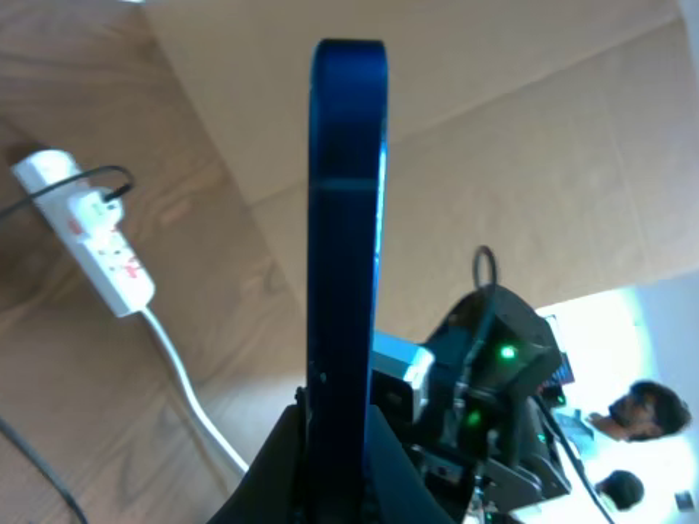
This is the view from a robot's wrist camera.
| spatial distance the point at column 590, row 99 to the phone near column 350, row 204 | 82.1 centimeters |
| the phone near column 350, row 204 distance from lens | 5.8 centimeters |
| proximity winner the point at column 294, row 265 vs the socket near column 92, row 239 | the socket near column 92, row 239 |
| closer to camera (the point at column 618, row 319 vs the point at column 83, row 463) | the point at column 83, row 463 |
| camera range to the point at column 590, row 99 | 74.5 centimeters |
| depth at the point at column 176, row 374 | 62.2 centimeters |
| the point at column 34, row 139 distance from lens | 53.7 centimeters |
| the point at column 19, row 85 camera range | 54.3 centimeters |
